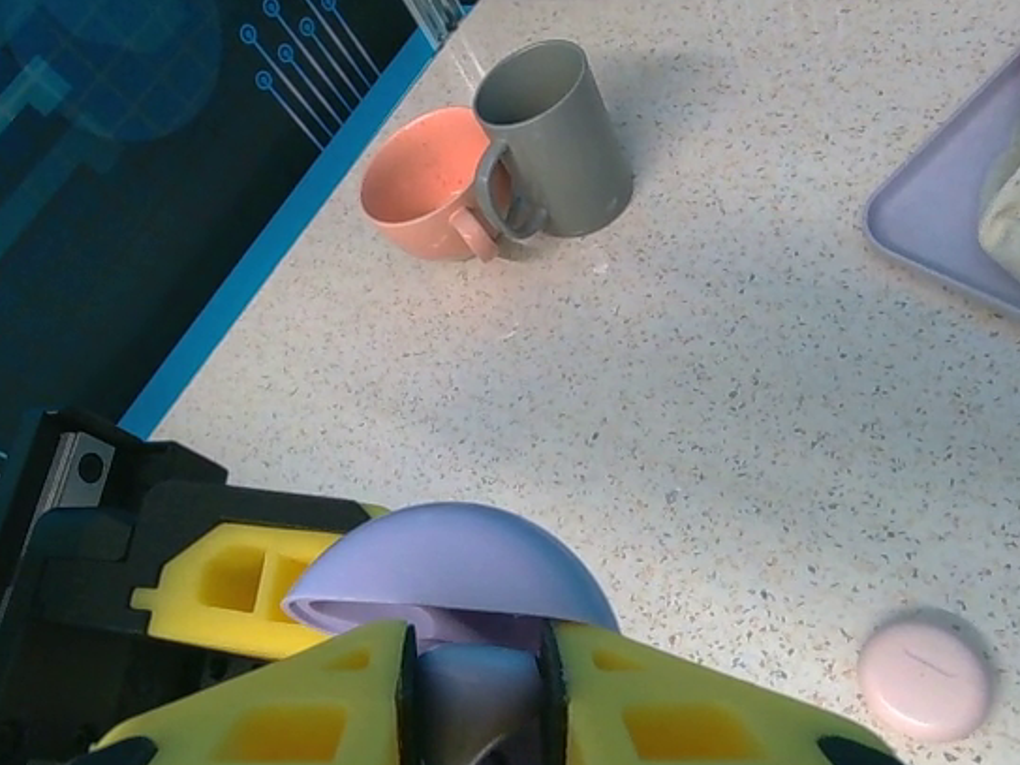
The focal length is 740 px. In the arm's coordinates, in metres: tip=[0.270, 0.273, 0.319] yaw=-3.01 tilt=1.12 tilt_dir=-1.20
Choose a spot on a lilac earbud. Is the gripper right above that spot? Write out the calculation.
Lilac earbud: at (472, 709)
Spot straight below the gripper: (481, 660)
Gap right in the picture ≈ 0.002 m
Gap up in the picture ≈ -0.007 m
Picture right, in the arm's axes = (cos(yaw), sin(yaw)) = (cos(-3.01), sin(-3.01)) = (-0.991, -0.131)
Picture up, in the arm's axes = (-sin(yaw), cos(yaw)) = (0.131, -0.991)
Move = gap right × picture right + gap up × picture up = 0.002 × (-0.991, -0.131) + (-0.007) × (0.131, -0.991) = (-0.003, 0.007) m
Goal = tip + move = (0.270, 0.273) + (-0.003, 0.007) = (0.267, 0.280) m
Length of the move = √((-0.003)² + 0.007²) = 0.008 m
Lined up (within 0.02 m)? 0.008 < 0.02, so yes
